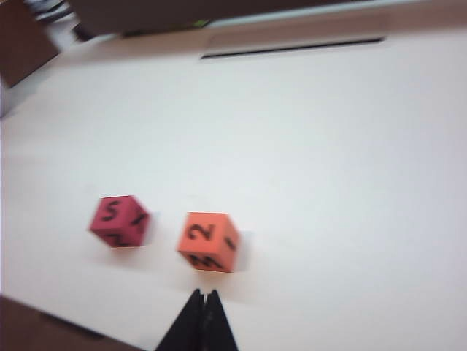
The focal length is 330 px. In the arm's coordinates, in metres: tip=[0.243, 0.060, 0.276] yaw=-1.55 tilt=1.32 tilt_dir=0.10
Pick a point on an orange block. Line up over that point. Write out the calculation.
Orange block: pixel (209, 240)
Where the gripper would land: below the picture
Gap right in the picture ≈ -0.083 m
Gap up in the picture ≈ 0.156 m
Picture right, in the arm's axes = (cos(yaw), sin(yaw)) = (cos(-1.55), sin(-1.55)) = (0.021, -1.000)
Picture up, in the arm's axes = (-sin(yaw), cos(yaw)) = (1.000, 0.021)
Move = gap right × picture right + gap up × picture up = -0.083 × (0.021, -1.000) + 0.156 × (1.000, 0.021) = (0.154, 0.086) m
New position = tip + move = (0.243, 0.060) + (0.154, 0.086) = (0.397, 0.146) m
Length of the move = √(0.154² + 0.086²) = 0.176 m
Lined up before the move (within 0.02 m)? 0.176 ≥ 0.02, so no
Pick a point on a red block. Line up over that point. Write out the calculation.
Red block: pixel (120, 221)
Where the gripper would land: below the picture
Gap right in the picture ≈ -0.206 m
Gap up in the picture ≈ 0.201 m
Picture right, in the arm's axes = (cos(yaw), sin(yaw)) = (cos(-1.55), sin(-1.55)) = (0.021, -1.000)
Picture up, in the arm's axes = (-sin(yaw), cos(yaw)) = (1.000, 0.021)
Move = gap right × picture right + gap up × picture up = -0.206 × (0.021, -1.000) + 0.201 × (1.000, 0.021) = (0.197, 0.210) m
New position = tip + move = (0.243, 0.060) + (0.197, 0.210) = (0.440, 0.270) m
Length of the move = √(0.197² + 0.210²) = 0.288 m
Lined up before the move (within 0.02 m)? 0.288 ≥ 0.02, so no
